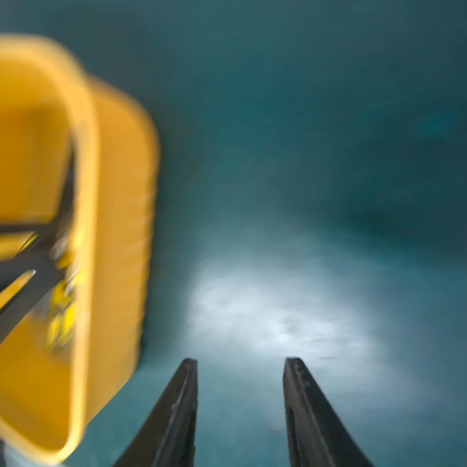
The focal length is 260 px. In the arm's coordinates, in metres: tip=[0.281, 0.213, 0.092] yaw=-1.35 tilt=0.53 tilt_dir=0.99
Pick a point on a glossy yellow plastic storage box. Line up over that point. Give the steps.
Glossy yellow plastic storage box: pixel (10, 106)
Where the gripper would land: (277, 303)
Error right in the image ~ -0.204 m
Error up in the image ~ 0.130 m
Image right, in the arm's axes = (cos(yaw), sin(yaw)) = (cos(-1.35), sin(-1.35)) = (0.219, -0.976)
Image up, in the arm's axes = (-sin(yaw), cos(yaw)) = (0.976, 0.219)
Move = error right * image right + error up * image up = -0.204 * (0.219, -0.976) + 0.130 * (0.976, 0.219) = (0.082, 0.228) m
Goal = tip + move = (0.281, 0.213) + (0.082, 0.228) = (0.363, 0.441) m
Distance to move = sqrt(0.082**2 + 0.228**2) = 0.242 m
Lined up before the move (within 0.02 m)? 0.242 >= 0.02, so no
